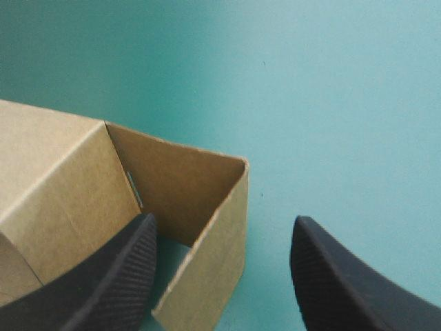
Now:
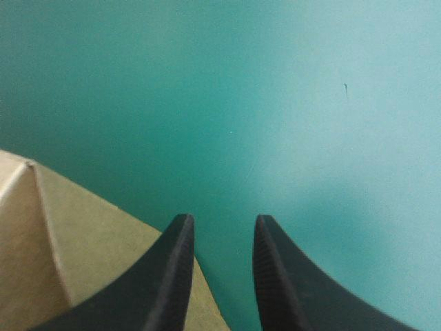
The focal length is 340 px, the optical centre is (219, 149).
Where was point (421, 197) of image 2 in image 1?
[311, 117]
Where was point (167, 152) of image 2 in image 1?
[148, 107]
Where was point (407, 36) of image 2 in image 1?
[296, 35]
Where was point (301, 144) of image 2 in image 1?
[241, 95]
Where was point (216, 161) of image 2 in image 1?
[185, 110]
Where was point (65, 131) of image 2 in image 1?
[62, 98]
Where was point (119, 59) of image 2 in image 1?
[109, 50]
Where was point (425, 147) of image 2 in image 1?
[311, 91]
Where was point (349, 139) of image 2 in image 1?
[269, 90]
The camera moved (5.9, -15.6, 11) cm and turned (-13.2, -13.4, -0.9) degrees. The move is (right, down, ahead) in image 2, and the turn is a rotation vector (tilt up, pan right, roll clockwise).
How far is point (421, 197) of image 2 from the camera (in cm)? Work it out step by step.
Match in image 1: (311, 117)
Lens distortion: small
Without the rotation = (311, 117) rotated by (13.2, 13.4, 0.9) degrees = (413, 29)
Disparity in y = 29 - 197 = -168 px
Pixels from centre = 29 - 149 = -120 px
Depth = (focal length · move down - pixels from centre · move ahead) / disparity = (340 · (-15.6) - (-120) · 11) / (-168) = (-5304 - (-1320)) / (-168) = -3984 / (-168) = 23.7 cm
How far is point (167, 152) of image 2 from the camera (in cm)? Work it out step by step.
Match in image 1: (148, 107)
Lens distortion: small
Without the rotation = (148, 107) rotated by (13.2, 13.4, 0.9) degrees = (228, 25)
Disparity in y = 25 - 152 = -127 px
Pixels from centre = 25 - 149 = -124 px
Depth = (focal length · move down - pixels from centre · move ahead) / disparity = (340 · (-15.6) - (-124) · 11) / (-127) = (-5304 - (-1364)) / (-127) = -3940 / (-127) = 31.0 cm
